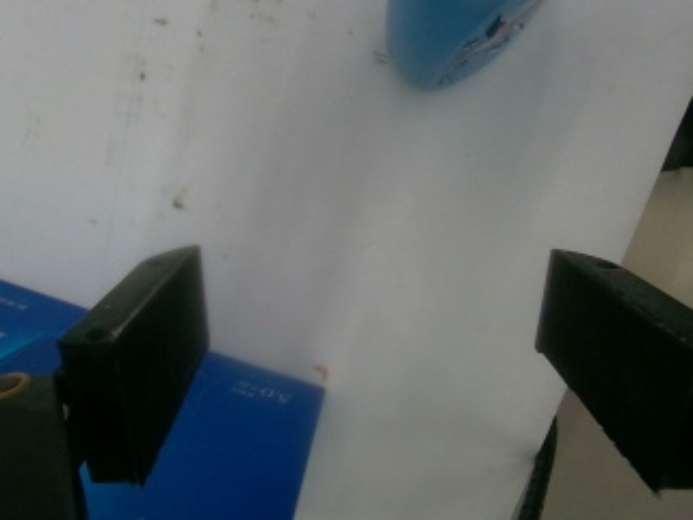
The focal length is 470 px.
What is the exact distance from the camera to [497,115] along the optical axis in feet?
0.849

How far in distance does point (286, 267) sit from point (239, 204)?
0.047m

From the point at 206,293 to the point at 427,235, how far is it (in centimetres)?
13.9

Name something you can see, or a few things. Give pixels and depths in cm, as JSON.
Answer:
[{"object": "box", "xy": [239, 434], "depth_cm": 23.1}]

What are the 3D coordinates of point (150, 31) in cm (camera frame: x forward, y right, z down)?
(26.1, -11.2, -13.0)

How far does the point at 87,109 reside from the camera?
0.273m

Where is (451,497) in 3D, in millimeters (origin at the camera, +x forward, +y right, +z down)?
(306, 68, 154)

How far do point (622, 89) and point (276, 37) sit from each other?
0.615ft

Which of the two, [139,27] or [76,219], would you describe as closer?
[139,27]

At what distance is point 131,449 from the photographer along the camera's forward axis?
0.075m

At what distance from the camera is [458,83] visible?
0.842 ft

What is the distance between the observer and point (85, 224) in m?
0.287

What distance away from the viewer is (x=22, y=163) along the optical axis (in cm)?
28.2

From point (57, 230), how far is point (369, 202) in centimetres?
19.7

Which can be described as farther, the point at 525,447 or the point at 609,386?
the point at 525,447

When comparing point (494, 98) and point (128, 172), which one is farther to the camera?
point (128, 172)

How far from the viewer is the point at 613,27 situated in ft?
0.809

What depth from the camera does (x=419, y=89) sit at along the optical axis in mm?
258
